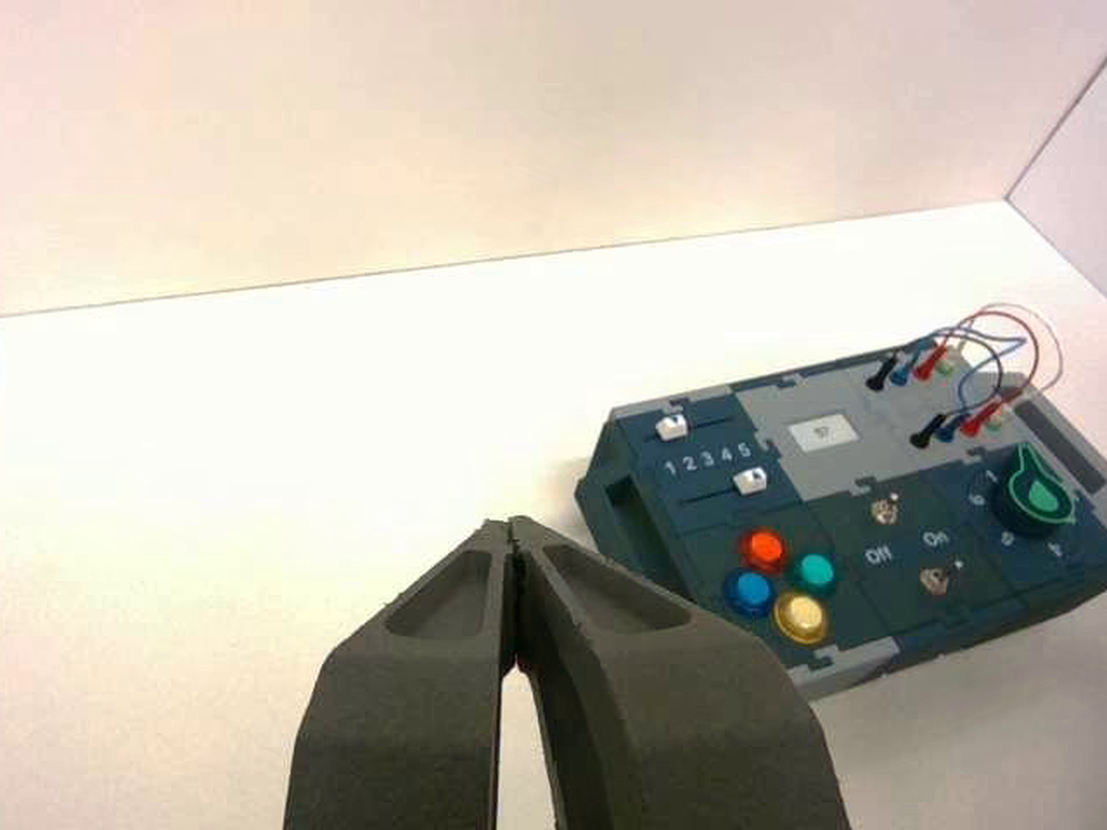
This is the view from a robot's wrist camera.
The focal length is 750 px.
**Question:** Would the knob @ (1035, 500) go between two walls 12cm apart? True or false?
**Answer:** true

